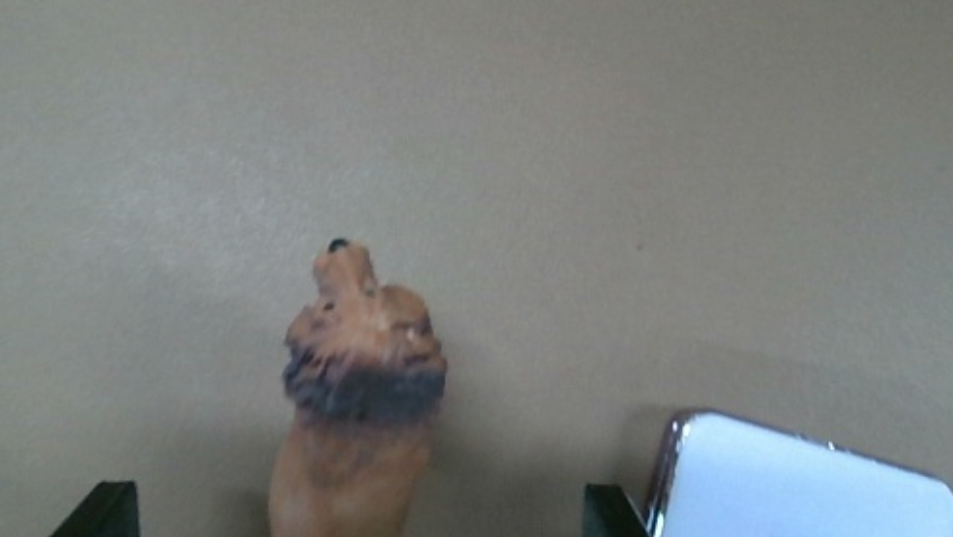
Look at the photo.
<question>Could you work out how far sideways the hand has to go to line up with the phone at (821, 530)?</question>
<answer>For the fingers to line up with the phone at (821, 530), the hand should shift 11.8 cm right.</answer>
<question>How far ahead, along the approach direction, is the phone at (821, 530) from the gripper fingers?</question>
<answer>The fingertips would draw level with the phone at (821, 530) after a forward move of 3.1 cm.</answer>
